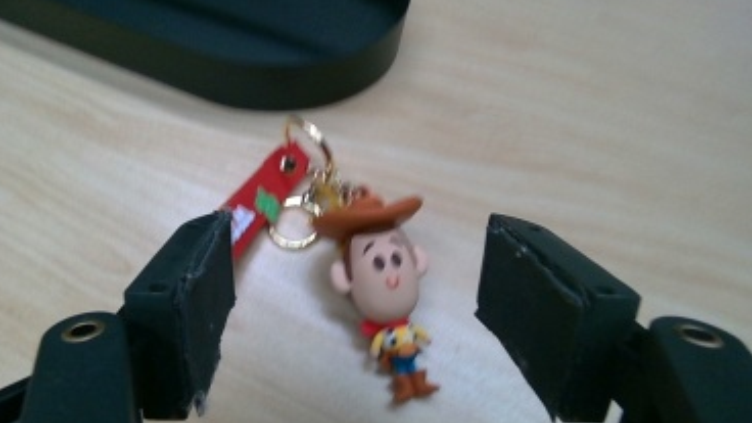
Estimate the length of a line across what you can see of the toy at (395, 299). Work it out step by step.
True span ≈ 7.2 cm
Endpoints: (361, 194), (426, 395)
Span in the image = √((426 − 361)² + (395 − 194)²) = 211 px
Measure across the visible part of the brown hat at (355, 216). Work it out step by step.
True span ≈ 3.9 cm
Endpoints: (316, 227), (421, 200)
Span in the image = √((421 − 316)² + (227 − 200)²) = 108 px
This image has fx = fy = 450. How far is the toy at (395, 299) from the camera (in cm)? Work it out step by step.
Depth = focal length × true span / span in the image = 450 × 7.2 / 211 = 15.4 cm
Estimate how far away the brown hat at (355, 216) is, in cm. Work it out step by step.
Depth = focal length × true span / span in the image = 450 × 3.9 / 108 = 16.2 cm
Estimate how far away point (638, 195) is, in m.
0.21
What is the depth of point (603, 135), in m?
0.23
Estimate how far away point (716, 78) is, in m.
0.27
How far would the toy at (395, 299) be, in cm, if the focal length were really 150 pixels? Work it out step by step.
Depth = focal length × true span / span in the image = 150 × 7.2 / 211 = 5.1 cm
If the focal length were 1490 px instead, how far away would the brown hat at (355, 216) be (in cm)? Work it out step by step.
Depth = focal length × true span / span in the image = 1490 × 3.9 / 108 = 53.8 cm
